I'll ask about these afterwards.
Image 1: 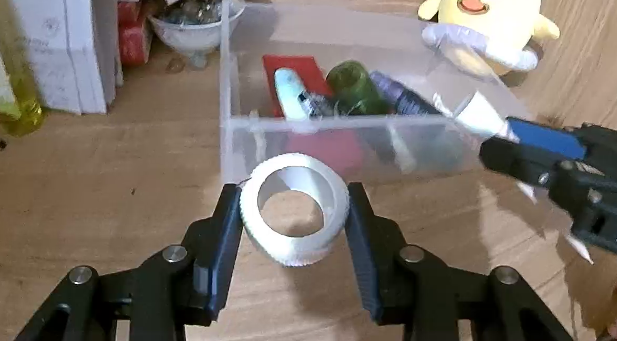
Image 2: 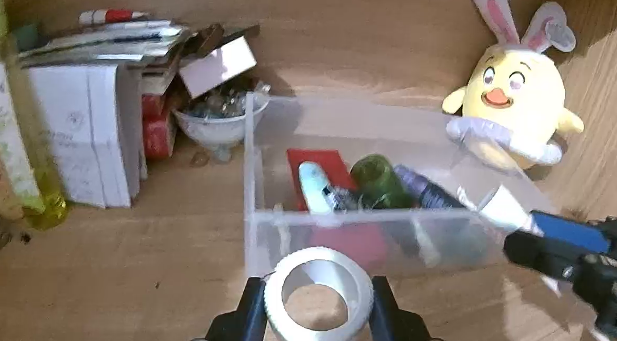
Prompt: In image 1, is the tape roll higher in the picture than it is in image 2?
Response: yes

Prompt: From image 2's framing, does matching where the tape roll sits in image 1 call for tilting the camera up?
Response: no

